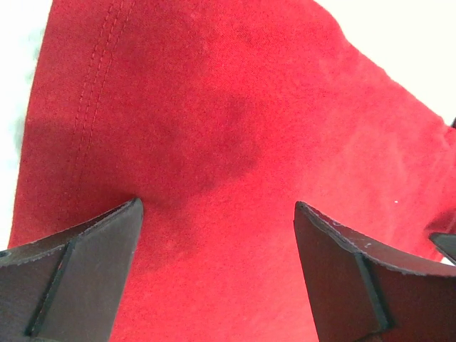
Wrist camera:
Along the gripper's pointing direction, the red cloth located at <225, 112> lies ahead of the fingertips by 2 inches.
